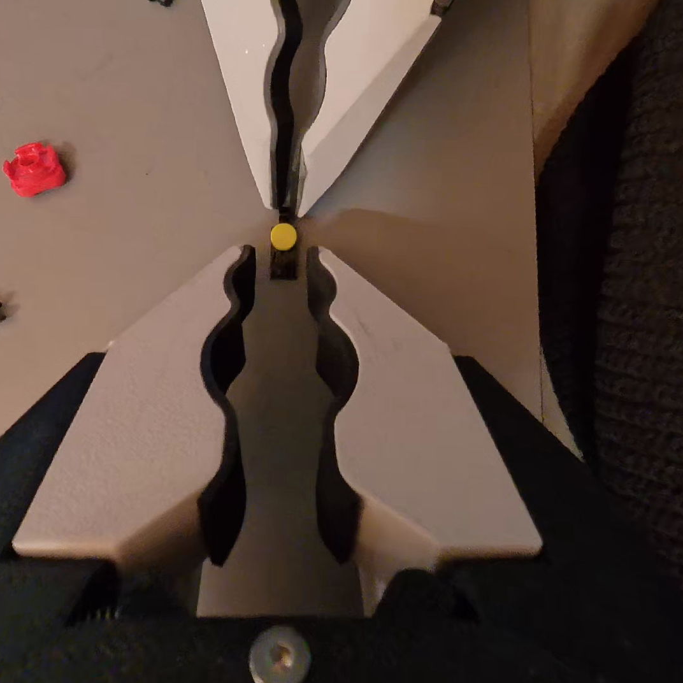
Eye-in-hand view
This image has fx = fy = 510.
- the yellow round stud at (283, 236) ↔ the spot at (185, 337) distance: 2.6 inches
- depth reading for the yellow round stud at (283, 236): 6.1 inches
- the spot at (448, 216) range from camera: 6.6 inches
